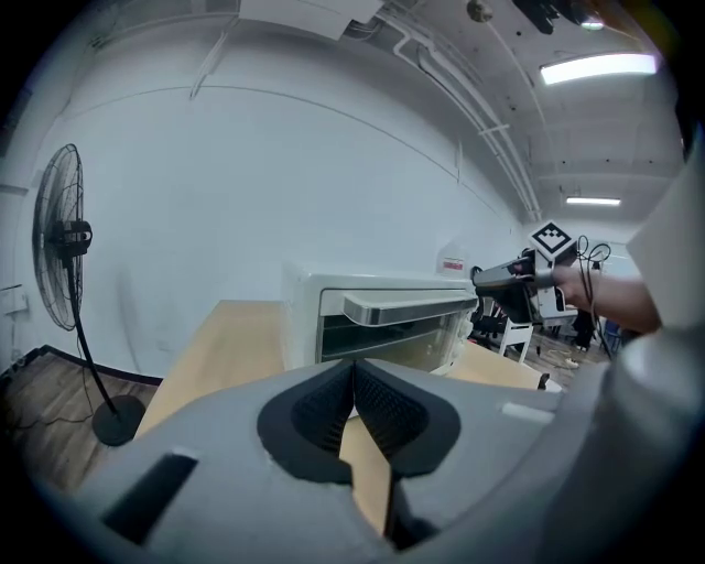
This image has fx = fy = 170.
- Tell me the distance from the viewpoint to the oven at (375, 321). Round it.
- 7 in.
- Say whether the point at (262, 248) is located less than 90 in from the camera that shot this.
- Yes.
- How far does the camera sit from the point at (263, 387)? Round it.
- 3 in.
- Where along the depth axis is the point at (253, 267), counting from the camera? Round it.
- 35 in.
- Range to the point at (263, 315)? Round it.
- 27 in.
